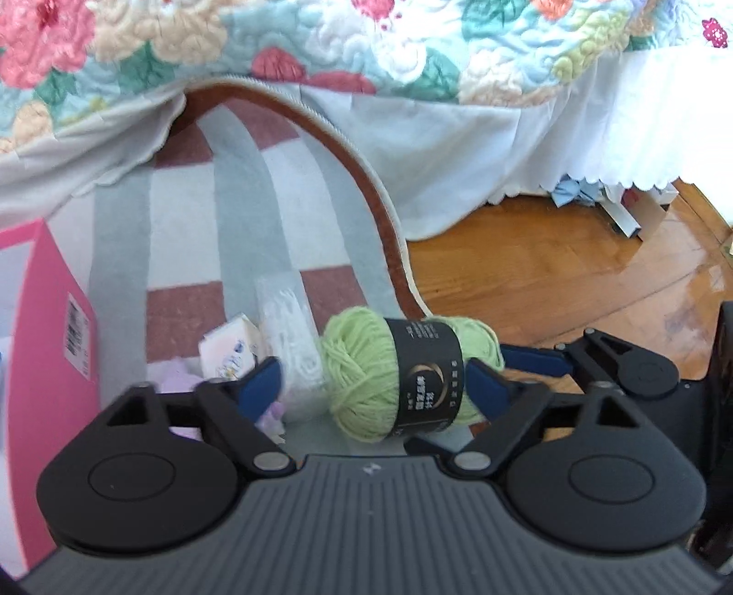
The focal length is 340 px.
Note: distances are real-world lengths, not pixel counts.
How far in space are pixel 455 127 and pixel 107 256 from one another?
34.5 cm

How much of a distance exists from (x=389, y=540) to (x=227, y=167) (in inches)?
13.72

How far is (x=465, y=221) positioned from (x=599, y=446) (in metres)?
0.392

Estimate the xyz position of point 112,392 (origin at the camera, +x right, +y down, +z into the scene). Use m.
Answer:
(-0.186, 0.080, 0.187)

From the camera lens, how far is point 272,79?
0.239 metres

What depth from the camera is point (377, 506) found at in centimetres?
4.9

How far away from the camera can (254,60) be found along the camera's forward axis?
0.709 ft

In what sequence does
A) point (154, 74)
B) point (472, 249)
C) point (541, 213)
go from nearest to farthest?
point (154, 74) → point (472, 249) → point (541, 213)

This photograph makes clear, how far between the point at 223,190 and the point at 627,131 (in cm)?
52.1

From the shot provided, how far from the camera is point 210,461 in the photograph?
0.190 feet

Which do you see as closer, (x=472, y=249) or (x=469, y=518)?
(x=469, y=518)

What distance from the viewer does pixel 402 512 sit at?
4.8 cm

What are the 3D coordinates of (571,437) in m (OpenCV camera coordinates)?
(0.046, 0.035, 0.062)

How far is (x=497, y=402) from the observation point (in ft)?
0.346

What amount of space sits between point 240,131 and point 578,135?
1.465 feet

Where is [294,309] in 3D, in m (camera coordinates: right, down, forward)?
(-0.046, 0.017, 0.208)

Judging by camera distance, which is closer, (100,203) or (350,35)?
(350,35)

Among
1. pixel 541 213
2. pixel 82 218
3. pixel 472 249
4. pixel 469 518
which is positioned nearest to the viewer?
pixel 469 518

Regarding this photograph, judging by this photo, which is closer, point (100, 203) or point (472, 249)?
point (100, 203)

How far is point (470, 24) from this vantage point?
0.216m

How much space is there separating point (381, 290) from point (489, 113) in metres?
0.194

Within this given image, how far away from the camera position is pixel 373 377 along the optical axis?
0.178 m

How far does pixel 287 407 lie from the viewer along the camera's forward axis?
18.5 cm
